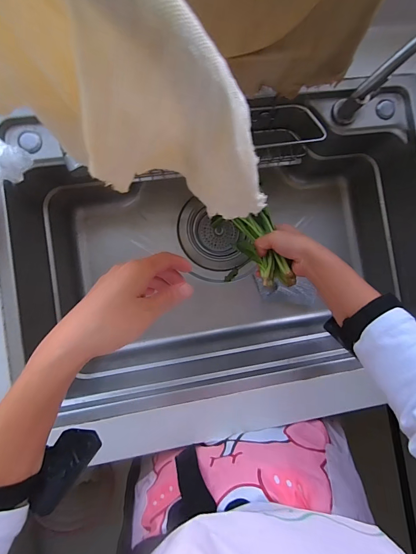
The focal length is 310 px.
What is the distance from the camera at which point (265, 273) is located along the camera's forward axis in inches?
18.23

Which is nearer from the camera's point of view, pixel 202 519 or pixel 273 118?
pixel 202 519

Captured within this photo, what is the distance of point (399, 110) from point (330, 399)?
1.704 ft

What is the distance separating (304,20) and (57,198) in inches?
19.11

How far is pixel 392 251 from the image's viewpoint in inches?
23.29

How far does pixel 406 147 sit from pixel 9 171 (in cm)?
59.6

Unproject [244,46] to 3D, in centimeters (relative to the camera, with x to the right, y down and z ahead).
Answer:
(4.4, -27.6, 35.6)

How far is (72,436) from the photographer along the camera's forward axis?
29.2cm

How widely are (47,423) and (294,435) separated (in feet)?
1.06

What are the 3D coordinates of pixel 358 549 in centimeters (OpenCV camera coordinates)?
(10.6, 18.9, 22.3)

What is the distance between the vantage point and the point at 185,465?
1.387 ft

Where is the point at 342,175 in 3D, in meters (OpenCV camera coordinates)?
(0.304, -0.230, 0.675)

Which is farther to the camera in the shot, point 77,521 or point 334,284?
point 77,521

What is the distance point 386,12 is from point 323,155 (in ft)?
1.07

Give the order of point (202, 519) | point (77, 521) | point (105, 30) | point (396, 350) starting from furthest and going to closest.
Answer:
point (77, 521) > point (396, 350) > point (202, 519) > point (105, 30)

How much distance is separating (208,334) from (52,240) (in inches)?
13.73

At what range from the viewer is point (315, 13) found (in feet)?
1.09

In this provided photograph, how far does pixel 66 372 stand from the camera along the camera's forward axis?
244mm

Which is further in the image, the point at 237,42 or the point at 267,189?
the point at 267,189

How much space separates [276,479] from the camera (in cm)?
36.5

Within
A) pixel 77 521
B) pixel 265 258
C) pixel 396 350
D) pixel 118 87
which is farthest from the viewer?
pixel 77 521

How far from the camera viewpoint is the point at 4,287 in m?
0.45

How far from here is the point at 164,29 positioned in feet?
0.40
